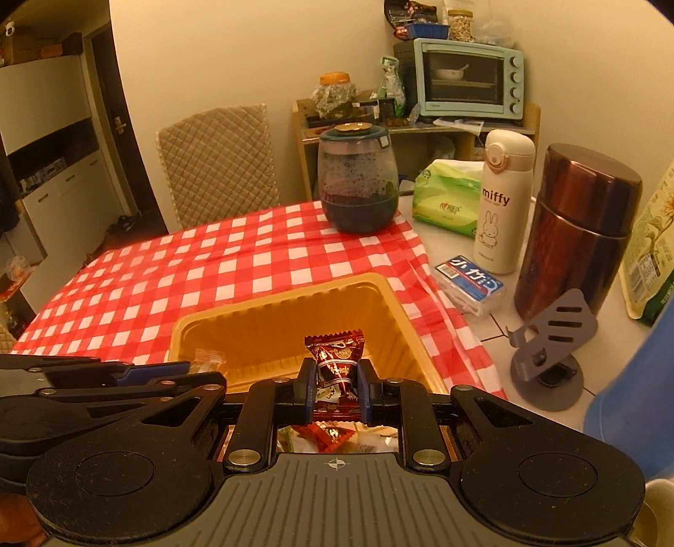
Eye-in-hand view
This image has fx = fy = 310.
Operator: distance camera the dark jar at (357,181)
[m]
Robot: 0.431
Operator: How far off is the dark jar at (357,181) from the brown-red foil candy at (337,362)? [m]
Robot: 0.349
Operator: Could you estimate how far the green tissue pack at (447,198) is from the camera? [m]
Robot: 0.463
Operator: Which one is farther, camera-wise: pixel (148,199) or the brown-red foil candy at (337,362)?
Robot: pixel (148,199)
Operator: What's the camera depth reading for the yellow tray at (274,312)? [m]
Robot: 0.297
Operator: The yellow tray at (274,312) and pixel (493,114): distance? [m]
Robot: 1.130
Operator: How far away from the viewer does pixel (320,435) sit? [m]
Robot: 0.231
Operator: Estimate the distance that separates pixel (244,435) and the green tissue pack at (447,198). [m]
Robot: 0.480
